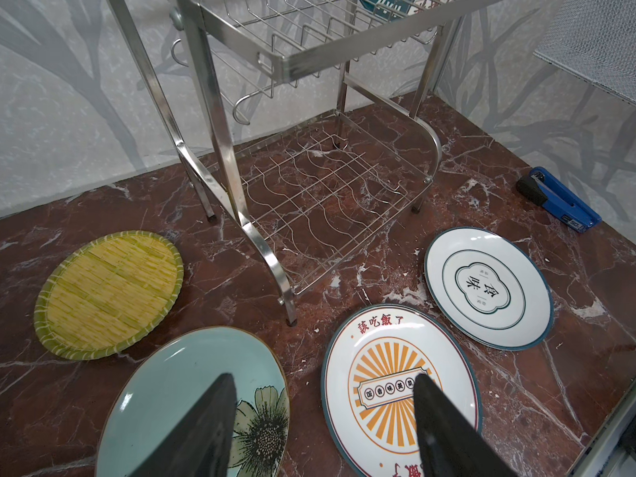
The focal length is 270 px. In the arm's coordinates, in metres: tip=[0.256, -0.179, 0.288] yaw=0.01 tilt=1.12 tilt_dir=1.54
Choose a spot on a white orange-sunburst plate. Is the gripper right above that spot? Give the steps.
White orange-sunburst plate: at (389, 345)
Going straight down, the gripper lands at: (306, 436)
Error right in the picture ≈ 0.112 m
Error up in the picture ≈ 0.098 m
Picture right, in the arm's axes = (cos(yaw), sin(yaw)) = (cos(0.01), sin(0.01)) = (1.000, 0.010)
Picture up, in the arm's axes = (-sin(yaw), cos(yaw)) = (-0.010, 1.000)
Move = error right · picture right + error up · picture up = 0.112 · (1.000, 0.010) + 0.098 · (-0.010, 1.000) = (0.111, 0.099) m
New position = tip + move = (0.256, -0.179) + (0.111, 0.099) = (0.367, -0.080) m
Length of the move = √(0.111² + 0.099²) = 0.149 m
Lined up (within 0.02 m)? 0.149 ≥ 0.02, so no
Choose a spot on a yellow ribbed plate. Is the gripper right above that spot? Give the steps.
Yellow ribbed plate: at (108, 295)
Going straight down, the gripper lands at: (306, 436)
Error right in the picture ≈ -0.287 m
Error up in the picture ≈ 0.157 m
Picture right, in the arm's axes = (cos(yaw), sin(yaw)) = (cos(0.01), sin(0.01)) = (1.000, 0.010)
Picture up, in the arm's axes = (-sin(yaw), cos(yaw)) = (-0.010, 1.000)
Move = error right · picture right + error up · picture up = -0.287 · (1.000, 0.010) + 0.157 · (-0.010, 1.000) = (-0.289, 0.154) m
New position = tip + move = (0.256, -0.179) + (-0.289, 0.154) = (-0.033, -0.025) m
Length of the move = √((-0.289)² + 0.154²) = 0.327 m
Lined up (within 0.02 m)? 0.327 ≥ 0.02, so no
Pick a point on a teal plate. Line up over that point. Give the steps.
Teal plate: at (177, 373)
Going straight down, the gripper lands at: (306, 436)
Error right in the picture ≈ -0.162 m
Error up in the picture ≈ 0.062 m
Picture right, in the arm's axes = (cos(yaw), sin(yaw)) = (cos(0.01), sin(0.01)) = (1.000, 0.010)
Picture up, in the arm's axes = (-sin(yaw), cos(yaw)) = (-0.010, 1.000)
Move = error right · picture right + error up · picture up = -0.162 · (1.000, 0.010) + 0.062 · (-0.010, 1.000) = (-0.163, 0.060) m
New position = tip + move = (0.256, -0.179) + (-0.163, 0.060) = (0.093, -0.119) m
Length of the move = √((-0.163)² + 0.060²) = 0.174 m
Lined up to begin with (within 0.02 m)? 0.174 ≥ 0.02, so no
